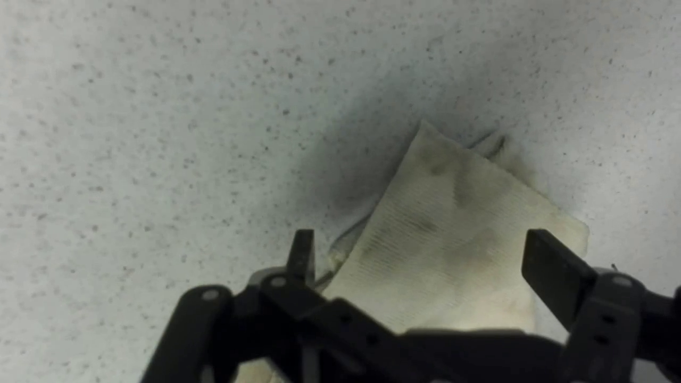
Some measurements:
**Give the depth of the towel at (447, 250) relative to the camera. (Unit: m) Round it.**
around 0.21 metres

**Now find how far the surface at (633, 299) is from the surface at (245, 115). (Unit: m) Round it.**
around 0.14 metres

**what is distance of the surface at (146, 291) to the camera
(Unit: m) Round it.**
around 0.17 metres

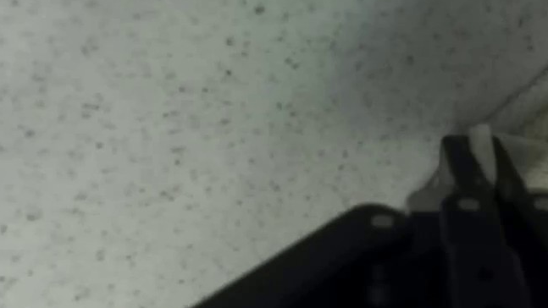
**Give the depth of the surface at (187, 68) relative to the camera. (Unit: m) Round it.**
around 0.14 metres

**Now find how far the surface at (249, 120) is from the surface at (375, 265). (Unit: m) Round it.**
around 0.05 metres

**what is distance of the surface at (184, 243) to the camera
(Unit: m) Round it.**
around 0.17 metres

